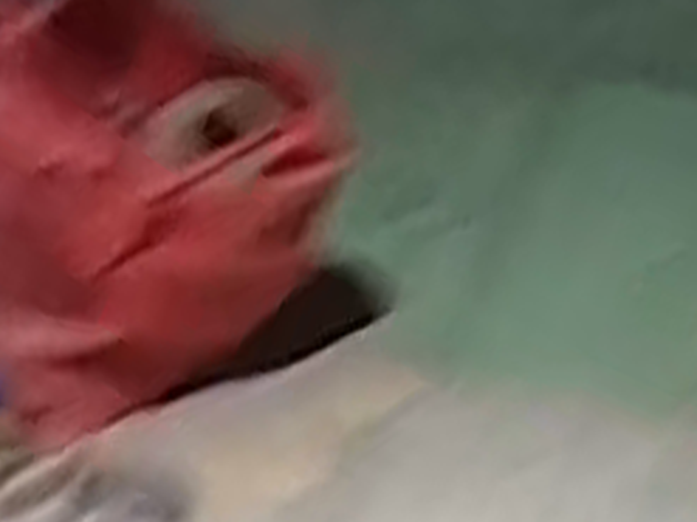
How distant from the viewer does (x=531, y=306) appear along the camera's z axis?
1.470 meters

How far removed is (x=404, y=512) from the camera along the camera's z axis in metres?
1.260

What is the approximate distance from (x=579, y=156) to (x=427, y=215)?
12.9cm

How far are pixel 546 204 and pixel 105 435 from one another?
0.385 metres

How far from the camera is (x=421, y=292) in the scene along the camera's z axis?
147.1 centimetres

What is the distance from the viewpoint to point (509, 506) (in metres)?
1.248

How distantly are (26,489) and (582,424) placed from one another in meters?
0.383

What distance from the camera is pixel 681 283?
1448 mm

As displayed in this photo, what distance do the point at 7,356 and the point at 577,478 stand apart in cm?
42.4

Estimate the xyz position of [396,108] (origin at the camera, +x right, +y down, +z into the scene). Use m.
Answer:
(0.040, -0.125, 1.531)

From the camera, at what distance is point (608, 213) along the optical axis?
57.39 inches

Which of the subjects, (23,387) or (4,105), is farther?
(23,387)

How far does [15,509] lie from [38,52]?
31.3 cm

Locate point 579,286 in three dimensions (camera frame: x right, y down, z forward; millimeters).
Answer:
(183, 20, 1463)

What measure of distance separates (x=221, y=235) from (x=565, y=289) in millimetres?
315

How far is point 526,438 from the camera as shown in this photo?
1.256 meters

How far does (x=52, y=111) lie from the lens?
1.223 m

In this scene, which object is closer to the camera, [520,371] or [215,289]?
[215,289]

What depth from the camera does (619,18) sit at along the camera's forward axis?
1812mm

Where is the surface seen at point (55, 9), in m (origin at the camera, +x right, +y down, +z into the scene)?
(-0.188, -0.161, 1.209)
